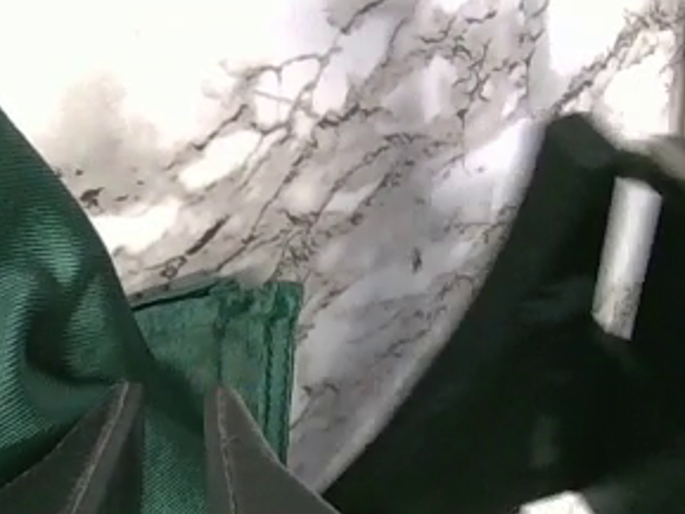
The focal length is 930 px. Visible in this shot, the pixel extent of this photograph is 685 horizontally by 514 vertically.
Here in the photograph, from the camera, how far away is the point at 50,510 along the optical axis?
0.091 m

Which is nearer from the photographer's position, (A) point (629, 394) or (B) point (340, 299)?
(A) point (629, 394)

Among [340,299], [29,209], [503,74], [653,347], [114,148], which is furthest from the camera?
[503,74]

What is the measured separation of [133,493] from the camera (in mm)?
135

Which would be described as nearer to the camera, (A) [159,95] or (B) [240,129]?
(A) [159,95]

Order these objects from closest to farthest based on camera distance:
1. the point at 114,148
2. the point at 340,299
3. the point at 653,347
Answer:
the point at 114,148
the point at 653,347
the point at 340,299

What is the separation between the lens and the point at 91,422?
4.88 inches

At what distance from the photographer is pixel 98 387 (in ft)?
0.507

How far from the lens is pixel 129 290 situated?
0.571 feet

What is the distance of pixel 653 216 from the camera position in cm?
18.4

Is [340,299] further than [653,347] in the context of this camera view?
Yes

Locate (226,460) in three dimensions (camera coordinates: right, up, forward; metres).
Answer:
(-0.014, -0.024, 0.110)

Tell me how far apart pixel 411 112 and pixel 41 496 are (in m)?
0.172

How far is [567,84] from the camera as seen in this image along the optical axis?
0.325 m

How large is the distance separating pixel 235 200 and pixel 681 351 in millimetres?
91

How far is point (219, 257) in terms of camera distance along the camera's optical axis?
0.638 feet

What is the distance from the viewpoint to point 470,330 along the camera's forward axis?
0.649 feet

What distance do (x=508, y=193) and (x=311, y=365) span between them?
10.5 cm

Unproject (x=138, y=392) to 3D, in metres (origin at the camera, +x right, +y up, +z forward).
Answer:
(-0.033, -0.022, 0.148)

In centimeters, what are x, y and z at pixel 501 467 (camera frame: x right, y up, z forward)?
(3.5, -4.7, 21.3)

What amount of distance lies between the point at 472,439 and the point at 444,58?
106 millimetres

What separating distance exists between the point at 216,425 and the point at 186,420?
54mm

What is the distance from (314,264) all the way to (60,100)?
3.35 inches
